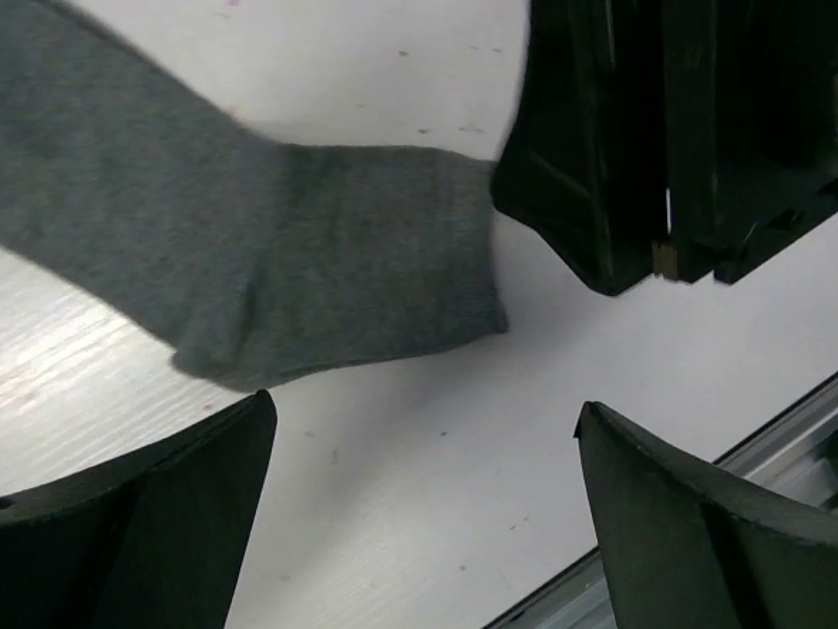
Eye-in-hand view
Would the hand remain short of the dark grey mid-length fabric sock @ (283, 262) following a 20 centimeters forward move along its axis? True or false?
False.

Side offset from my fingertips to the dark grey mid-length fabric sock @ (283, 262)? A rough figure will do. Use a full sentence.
Relative to the jaws, the side-to-side position of the dark grey mid-length fabric sock @ (283, 262) is 6 centimeters left.

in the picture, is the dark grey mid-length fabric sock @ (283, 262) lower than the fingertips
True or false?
False.

